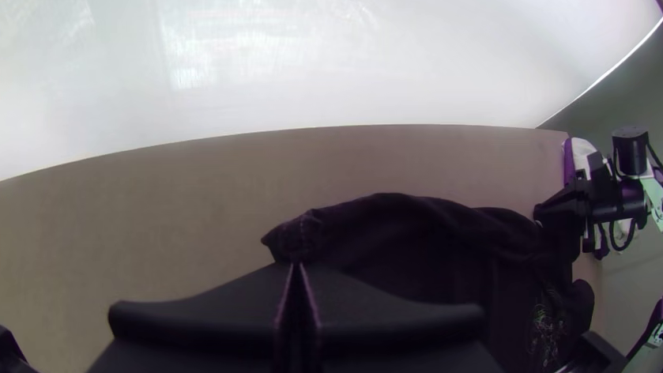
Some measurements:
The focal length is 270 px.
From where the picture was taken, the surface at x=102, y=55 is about 207 mm away.
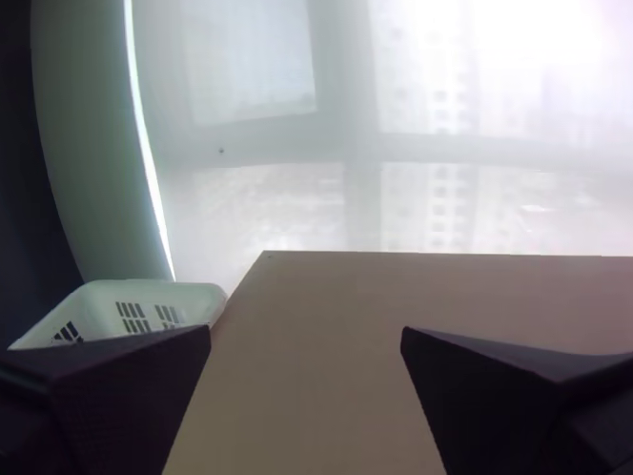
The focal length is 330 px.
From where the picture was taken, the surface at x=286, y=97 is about 671 mm away.
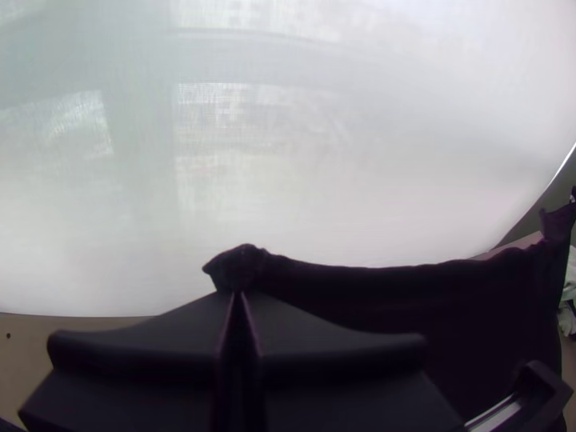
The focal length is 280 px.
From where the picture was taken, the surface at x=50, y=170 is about 225 mm away.
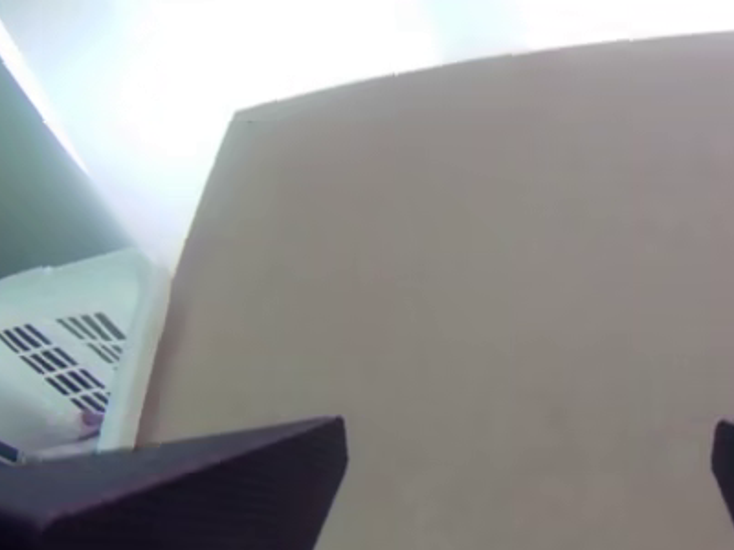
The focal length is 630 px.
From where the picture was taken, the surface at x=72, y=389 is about 626 mm away.
